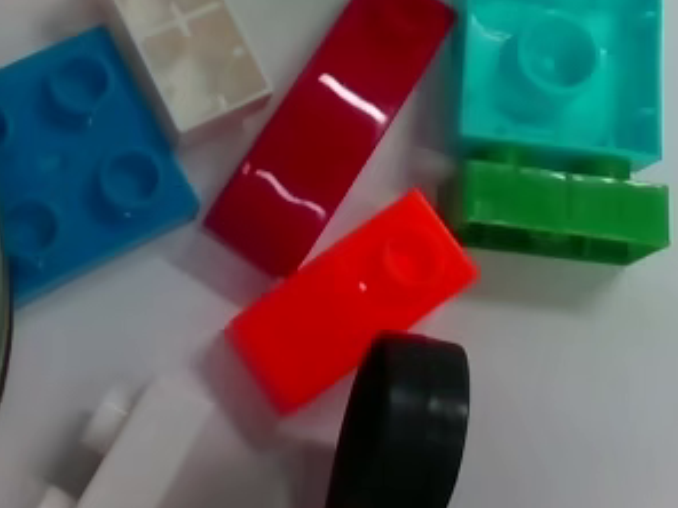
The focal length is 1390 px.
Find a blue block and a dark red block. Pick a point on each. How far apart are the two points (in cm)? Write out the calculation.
Blue block: pixel (85, 181), depth ≈ 19.6 cm
Dark red block: pixel (326, 129), depth ≈ 20.5 cm
Gap across the image ≈ 3.5 cm
Depth gap = 20.5 - 19.6 = 0.9 cm
Straight-line distance = sqrt(gap across the image^2 + depth gap^2) = sqrt(3.5^2 + 0.9^2) = 3.6 cm
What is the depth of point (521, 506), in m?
0.204
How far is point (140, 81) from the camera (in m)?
0.203
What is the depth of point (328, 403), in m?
0.202
